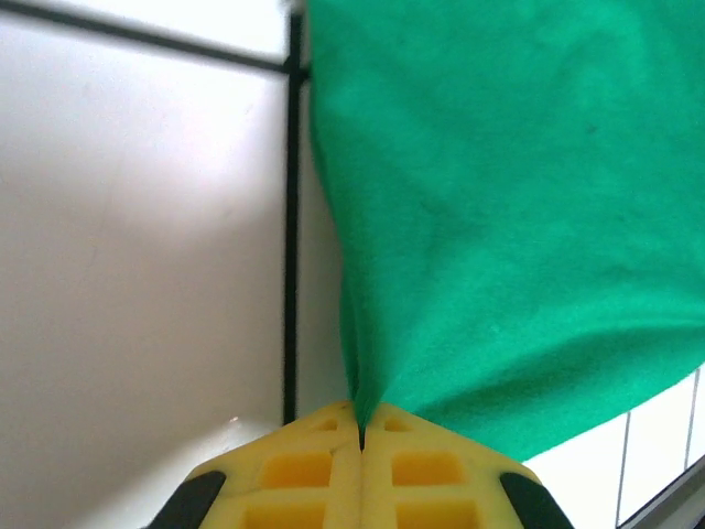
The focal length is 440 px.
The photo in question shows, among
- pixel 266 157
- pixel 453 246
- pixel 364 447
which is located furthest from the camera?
pixel 453 246

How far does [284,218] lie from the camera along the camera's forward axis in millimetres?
101

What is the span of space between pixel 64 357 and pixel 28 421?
0.012m

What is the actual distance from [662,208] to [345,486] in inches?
8.14

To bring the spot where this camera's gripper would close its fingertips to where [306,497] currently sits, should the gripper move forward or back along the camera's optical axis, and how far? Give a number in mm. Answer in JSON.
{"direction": "back", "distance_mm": 35}

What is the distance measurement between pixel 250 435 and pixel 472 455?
0.055m

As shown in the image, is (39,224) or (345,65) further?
(345,65)

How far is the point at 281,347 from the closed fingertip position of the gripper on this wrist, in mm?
26

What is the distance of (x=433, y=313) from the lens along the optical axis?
0.401 feet

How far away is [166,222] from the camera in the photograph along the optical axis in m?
0.086

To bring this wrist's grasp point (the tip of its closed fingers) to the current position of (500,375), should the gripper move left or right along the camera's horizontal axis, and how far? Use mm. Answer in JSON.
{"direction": "right", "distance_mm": 48}

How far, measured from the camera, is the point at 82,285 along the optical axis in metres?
0.079

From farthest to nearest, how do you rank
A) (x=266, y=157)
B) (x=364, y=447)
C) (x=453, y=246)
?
(x=453, y=246), (x=266, y=157), (x=364, y=447)

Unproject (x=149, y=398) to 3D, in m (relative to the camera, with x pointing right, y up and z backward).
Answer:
(-0.041, -0.027, -0.088)

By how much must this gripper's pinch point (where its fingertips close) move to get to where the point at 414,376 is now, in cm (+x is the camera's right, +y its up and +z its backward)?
(1.7, 0.4, -2.8)

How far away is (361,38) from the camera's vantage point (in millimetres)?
106

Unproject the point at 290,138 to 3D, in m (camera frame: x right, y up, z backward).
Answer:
(-0.014, 0.029, -0.099)

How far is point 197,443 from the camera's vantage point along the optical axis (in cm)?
9.5

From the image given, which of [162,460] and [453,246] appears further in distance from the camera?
[453,246]

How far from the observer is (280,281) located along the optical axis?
0.335 feet

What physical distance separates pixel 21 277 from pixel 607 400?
0.191 metres

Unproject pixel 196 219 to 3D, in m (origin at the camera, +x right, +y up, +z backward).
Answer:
(-0.032, 0.010, -0.089)

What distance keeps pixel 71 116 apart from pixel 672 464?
36.0 cm

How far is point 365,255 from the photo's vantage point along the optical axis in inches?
4.30

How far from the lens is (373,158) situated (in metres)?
0.109

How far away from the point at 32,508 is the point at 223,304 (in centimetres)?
4.9

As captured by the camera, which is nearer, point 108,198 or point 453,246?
point 108,198
